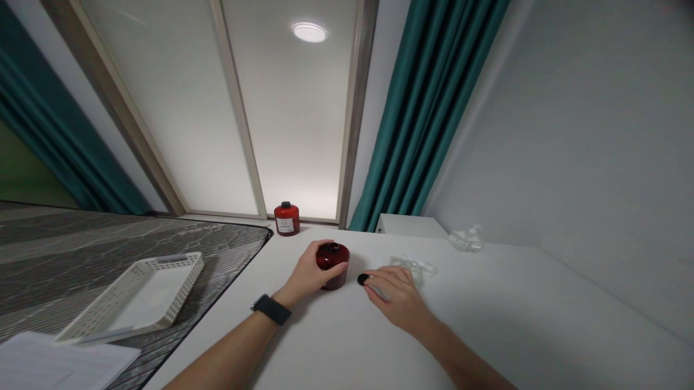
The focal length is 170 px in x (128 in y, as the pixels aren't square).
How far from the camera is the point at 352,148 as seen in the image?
3.925ft

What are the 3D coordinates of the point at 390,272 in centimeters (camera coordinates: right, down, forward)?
(8.1, 18.2, 31.1)

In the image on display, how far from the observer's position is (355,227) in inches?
61.19

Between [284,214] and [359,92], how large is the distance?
1028 mm

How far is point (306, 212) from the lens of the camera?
5.756 feet

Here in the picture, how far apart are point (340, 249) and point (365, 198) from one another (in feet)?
3.231

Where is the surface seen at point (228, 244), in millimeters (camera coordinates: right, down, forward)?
(-530, 277, 763)

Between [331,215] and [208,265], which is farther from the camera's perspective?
[331,215]

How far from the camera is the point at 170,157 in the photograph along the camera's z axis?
4.927 feet

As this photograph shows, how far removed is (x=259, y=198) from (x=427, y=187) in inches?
62.19

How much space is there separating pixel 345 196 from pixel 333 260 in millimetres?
1128

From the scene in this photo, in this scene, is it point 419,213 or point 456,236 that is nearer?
point 456,236

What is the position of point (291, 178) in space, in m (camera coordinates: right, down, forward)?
(-0.492, -0.231, 1.522)

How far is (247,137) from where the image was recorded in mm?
1327

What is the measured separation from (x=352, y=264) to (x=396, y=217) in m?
0.890

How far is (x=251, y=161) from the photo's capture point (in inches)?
58.16

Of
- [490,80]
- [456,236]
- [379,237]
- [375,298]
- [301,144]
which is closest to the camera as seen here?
[375,298]

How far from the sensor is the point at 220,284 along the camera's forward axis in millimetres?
568

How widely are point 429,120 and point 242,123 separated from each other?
127.9 cm

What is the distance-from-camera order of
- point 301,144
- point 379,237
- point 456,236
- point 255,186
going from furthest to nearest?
point 255,186
point 301,144
point 379,237
point 456,236

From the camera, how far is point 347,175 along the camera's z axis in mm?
1347

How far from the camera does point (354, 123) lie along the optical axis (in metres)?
1.102
